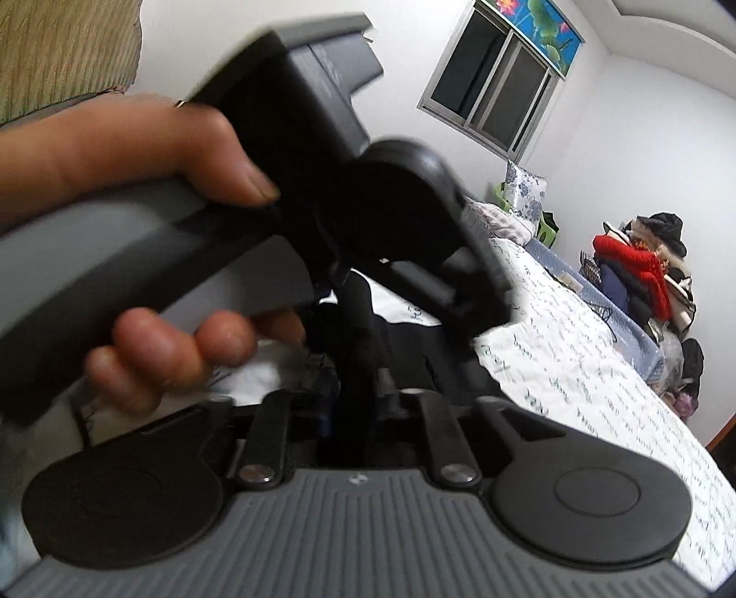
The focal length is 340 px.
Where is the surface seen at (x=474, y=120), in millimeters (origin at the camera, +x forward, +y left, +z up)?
(2353, -888, 1368)

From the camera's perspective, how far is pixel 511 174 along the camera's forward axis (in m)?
2.437

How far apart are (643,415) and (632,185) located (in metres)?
2.827

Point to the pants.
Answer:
(364, 322)

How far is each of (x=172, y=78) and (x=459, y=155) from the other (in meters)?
2.084

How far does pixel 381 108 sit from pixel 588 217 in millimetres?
1989

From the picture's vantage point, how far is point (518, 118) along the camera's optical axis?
2.464 m

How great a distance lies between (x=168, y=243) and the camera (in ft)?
0.320

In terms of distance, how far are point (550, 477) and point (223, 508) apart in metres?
0.059

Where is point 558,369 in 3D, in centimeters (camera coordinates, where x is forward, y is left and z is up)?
(31.6, -21.0, -7.9)

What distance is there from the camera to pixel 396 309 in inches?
10.69

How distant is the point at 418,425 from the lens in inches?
3.18

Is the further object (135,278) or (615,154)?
(615,154)

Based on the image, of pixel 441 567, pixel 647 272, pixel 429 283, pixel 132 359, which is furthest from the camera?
pixel 647 272

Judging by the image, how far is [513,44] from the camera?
2.090m

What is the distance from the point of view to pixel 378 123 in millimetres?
2102

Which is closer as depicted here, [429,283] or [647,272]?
[429,283]

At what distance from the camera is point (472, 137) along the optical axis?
239.2 cm
